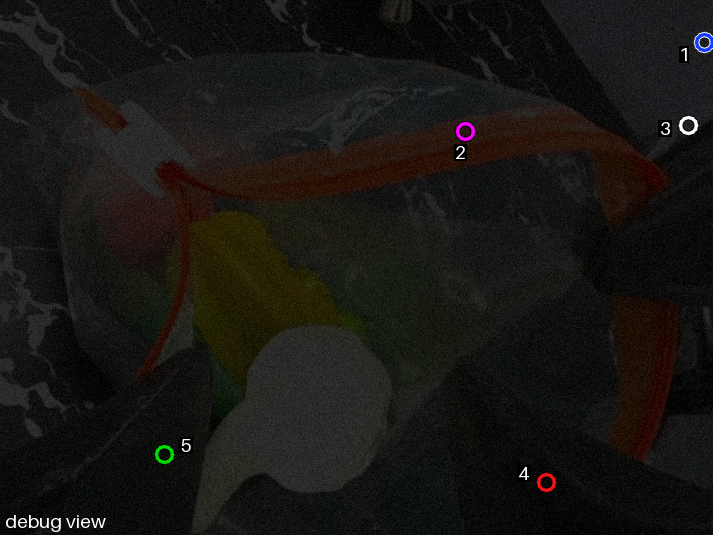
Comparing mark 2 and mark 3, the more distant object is mark 3.
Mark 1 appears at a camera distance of 58.4cm.
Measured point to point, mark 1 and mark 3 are 7.7cm apart.
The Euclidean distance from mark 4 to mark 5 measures 6.3cm.
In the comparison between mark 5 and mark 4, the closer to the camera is mark 4.
